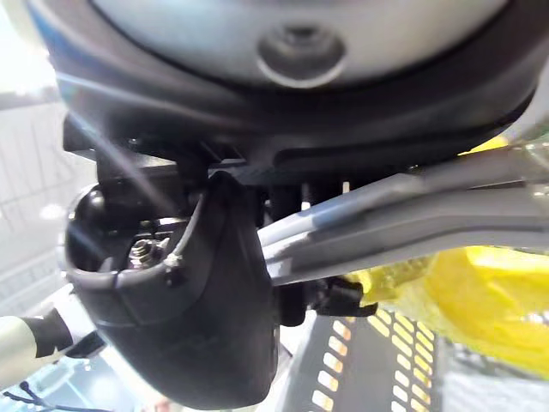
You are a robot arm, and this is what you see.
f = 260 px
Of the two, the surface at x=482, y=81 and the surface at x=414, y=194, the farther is the surface at x=414, y=194.
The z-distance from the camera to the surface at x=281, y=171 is 6.9 centimeters.
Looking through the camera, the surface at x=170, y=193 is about 6.3 centimeters away.
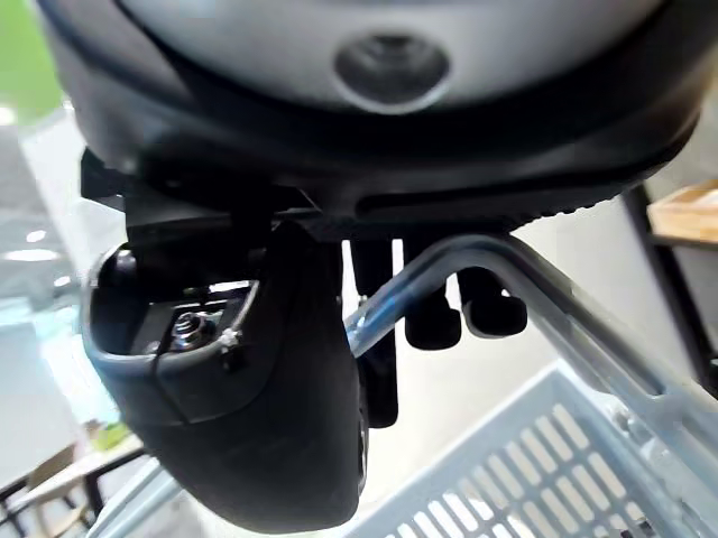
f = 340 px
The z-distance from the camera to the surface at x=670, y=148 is 6.3 centimeters.
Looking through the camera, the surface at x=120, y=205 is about 6.6 centimeters away.
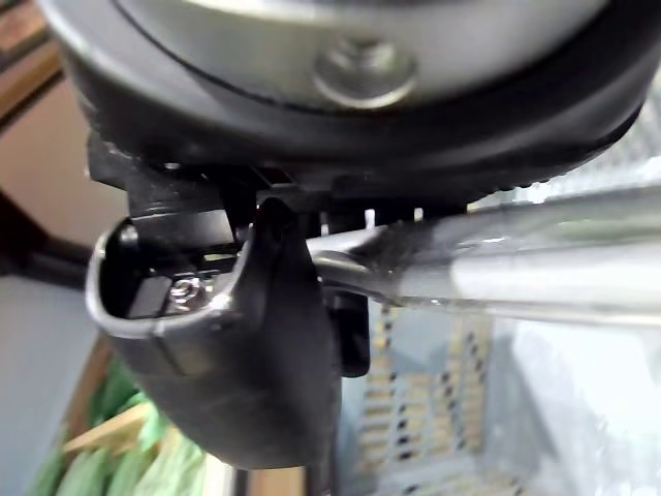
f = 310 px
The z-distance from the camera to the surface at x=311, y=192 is 8.3 centimeters.
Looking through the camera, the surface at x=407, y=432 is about 28.9 centimeters away.
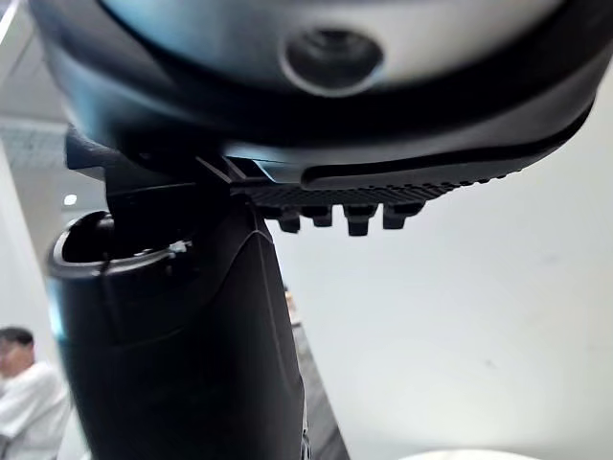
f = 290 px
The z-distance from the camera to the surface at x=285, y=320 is 8.6 centimeters.
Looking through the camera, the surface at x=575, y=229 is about 37.2 centimeters away.
